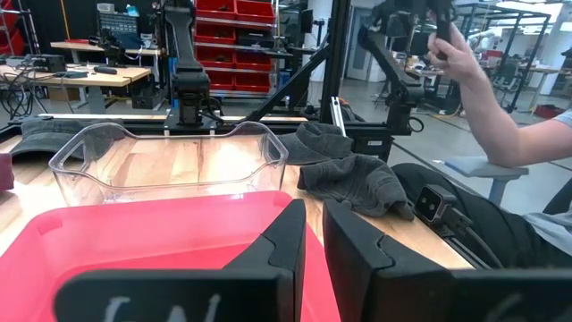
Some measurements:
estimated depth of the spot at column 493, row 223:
45.0 cm
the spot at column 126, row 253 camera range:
30.6 cm
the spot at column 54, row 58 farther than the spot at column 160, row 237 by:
148.8 cm
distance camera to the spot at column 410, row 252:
6.6 cm
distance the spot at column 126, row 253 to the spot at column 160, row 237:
3.9 cm
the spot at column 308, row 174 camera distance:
48.2 cm
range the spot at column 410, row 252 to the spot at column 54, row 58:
238.8 cm
